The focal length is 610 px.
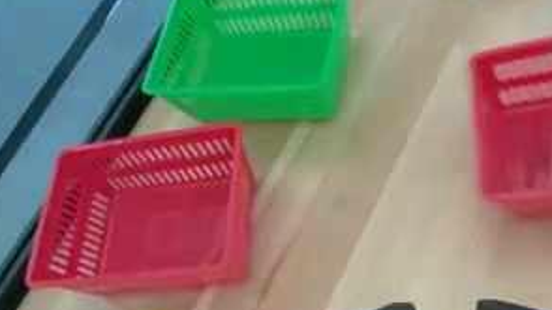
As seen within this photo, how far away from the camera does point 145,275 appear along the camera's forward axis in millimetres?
441

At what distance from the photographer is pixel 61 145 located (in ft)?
6.67

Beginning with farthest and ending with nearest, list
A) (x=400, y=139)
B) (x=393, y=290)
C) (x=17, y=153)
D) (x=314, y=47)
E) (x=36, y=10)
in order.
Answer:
(x=36, y=10)
(x=17, y=153)
(x=314, y=47)
(x=400, y=139)
(x=393, y=290)

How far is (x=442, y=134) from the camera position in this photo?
0.46 metres

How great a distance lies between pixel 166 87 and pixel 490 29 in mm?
270

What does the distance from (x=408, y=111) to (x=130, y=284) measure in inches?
9.75

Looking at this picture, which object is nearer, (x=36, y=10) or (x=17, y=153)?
(x=17, y=153)

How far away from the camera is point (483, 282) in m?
0.39

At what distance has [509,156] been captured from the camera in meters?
0.43

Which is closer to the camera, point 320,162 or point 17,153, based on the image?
point 320,162

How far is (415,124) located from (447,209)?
7.9cm

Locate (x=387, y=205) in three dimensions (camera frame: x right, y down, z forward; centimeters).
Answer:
(8.4, 3.8, 44.7)

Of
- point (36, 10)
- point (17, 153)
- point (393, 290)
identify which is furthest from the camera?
point (36, 10)

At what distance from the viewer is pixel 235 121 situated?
1.747ft

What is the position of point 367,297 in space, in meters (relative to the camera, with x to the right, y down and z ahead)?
(0.064, 0.101, 0.419)

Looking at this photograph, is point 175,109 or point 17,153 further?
point 17,153

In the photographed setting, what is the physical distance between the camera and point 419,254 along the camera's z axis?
41.9 cm

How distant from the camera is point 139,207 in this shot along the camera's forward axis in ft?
1.72

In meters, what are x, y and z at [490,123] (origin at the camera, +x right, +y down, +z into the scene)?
(0.157, -0.024, 0.432)

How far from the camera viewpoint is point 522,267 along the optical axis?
1.269 ft

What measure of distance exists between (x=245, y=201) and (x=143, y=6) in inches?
75.07

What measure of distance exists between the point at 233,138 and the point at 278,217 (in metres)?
0.07

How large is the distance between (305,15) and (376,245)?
0.731 feet
